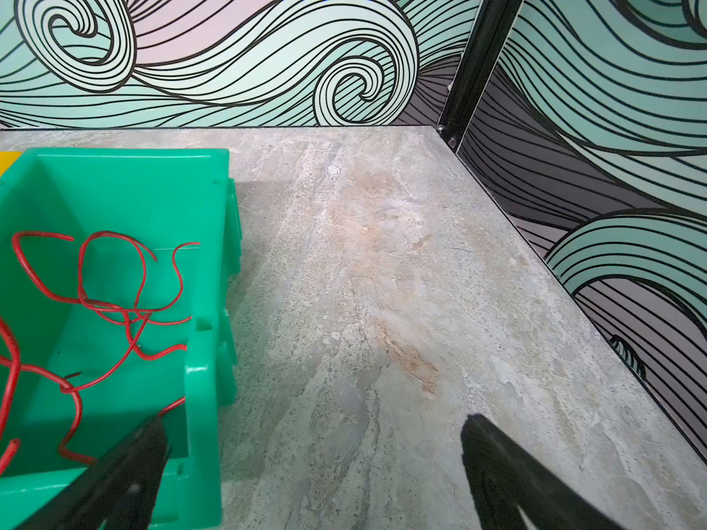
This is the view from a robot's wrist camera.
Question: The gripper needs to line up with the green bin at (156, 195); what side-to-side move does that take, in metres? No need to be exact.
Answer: 0.10 m left

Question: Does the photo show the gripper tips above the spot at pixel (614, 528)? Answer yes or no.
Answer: yes

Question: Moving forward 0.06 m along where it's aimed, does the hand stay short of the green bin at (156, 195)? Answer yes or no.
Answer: yes

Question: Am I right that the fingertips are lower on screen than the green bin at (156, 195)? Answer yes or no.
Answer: yes

